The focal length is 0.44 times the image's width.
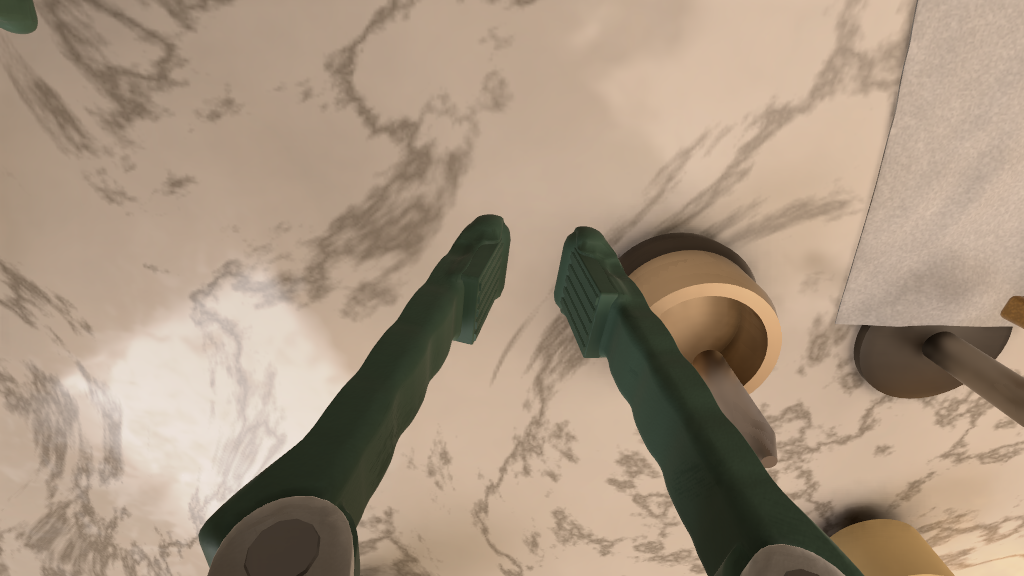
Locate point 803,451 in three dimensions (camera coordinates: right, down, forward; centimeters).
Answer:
(28.0, 15.7, 44.9)

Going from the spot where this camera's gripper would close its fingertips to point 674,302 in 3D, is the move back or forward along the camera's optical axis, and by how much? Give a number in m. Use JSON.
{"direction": "forward", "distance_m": 0.124}

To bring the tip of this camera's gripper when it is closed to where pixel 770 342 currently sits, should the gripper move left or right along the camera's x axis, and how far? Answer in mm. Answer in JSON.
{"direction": "right", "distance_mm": 164}

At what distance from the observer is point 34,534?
53.4cm

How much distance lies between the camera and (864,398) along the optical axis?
0.420 m

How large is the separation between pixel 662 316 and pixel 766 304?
74 mm

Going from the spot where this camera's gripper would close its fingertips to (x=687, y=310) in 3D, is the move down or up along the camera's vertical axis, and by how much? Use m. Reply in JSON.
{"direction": "down", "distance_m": 0.027}

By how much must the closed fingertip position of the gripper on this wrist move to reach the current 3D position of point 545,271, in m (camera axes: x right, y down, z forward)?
(0.019, -0.003, 0.200)

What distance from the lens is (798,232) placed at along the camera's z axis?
1.170 feet

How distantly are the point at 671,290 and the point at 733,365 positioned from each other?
0.096m

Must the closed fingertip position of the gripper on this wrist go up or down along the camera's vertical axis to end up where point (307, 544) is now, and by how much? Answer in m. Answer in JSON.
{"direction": "down", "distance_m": 0.046}

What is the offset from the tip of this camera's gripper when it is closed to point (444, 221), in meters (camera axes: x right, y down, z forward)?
(-0.060, -0.041, 0.185)

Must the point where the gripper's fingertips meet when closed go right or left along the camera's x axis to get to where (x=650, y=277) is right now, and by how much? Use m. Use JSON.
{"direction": "right", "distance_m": 0.087}

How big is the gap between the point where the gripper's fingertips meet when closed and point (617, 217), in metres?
0.198

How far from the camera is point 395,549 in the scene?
52.7cm

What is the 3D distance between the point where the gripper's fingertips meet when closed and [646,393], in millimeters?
74

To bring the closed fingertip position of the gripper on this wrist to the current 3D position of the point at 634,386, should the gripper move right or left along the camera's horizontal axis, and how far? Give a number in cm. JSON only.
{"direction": "right", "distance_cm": 2.5}

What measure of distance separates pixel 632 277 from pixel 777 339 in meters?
0.102

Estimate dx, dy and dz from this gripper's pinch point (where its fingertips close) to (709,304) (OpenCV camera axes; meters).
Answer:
(0.139, 0.023, 0.172)

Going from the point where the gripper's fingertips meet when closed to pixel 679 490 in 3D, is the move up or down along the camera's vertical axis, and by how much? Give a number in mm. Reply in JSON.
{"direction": "down", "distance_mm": 54}
